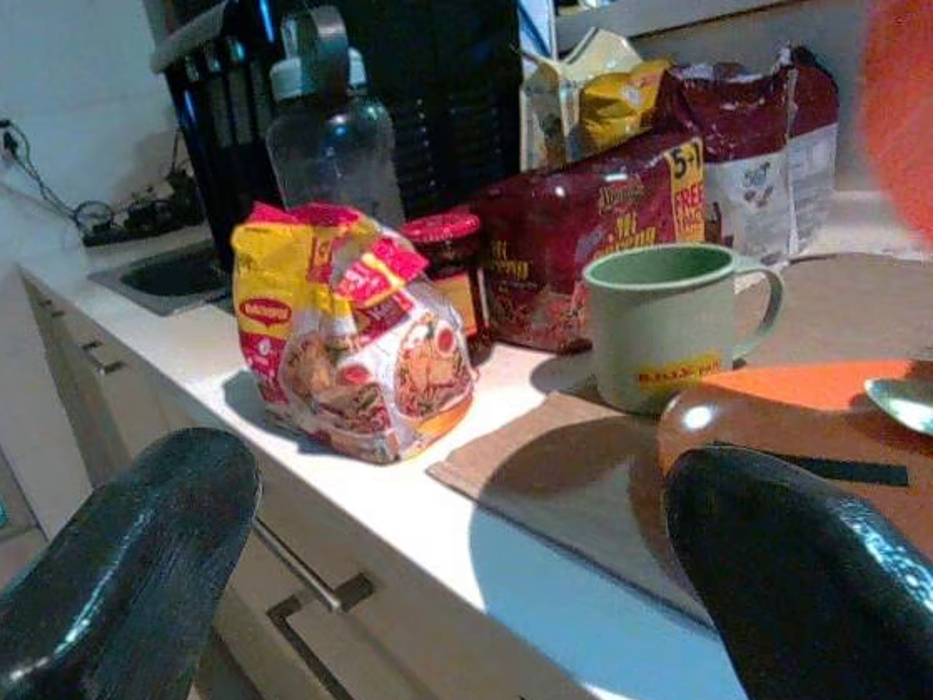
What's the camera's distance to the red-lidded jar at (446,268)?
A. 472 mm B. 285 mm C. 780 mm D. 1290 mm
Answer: A.
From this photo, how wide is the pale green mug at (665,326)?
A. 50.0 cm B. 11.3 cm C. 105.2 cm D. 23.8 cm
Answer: B.
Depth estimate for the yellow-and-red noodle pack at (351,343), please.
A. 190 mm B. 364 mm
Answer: B.
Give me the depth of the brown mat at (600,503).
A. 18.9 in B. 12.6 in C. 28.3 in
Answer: B.
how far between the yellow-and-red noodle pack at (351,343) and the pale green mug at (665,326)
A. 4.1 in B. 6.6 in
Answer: B.
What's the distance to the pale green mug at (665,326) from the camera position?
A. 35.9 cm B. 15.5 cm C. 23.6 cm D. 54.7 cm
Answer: A.
